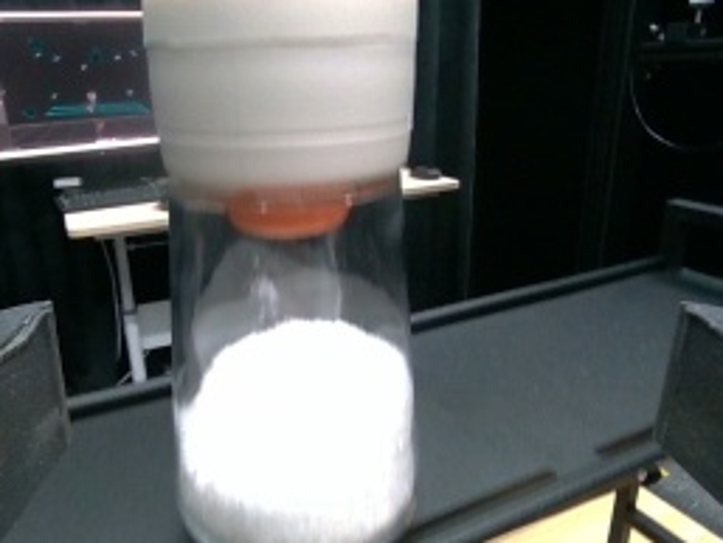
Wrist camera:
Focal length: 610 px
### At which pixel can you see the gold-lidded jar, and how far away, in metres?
not in this picture

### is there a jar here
yes

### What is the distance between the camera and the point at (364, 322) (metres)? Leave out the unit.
0.137

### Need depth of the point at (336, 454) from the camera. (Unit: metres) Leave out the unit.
0.138

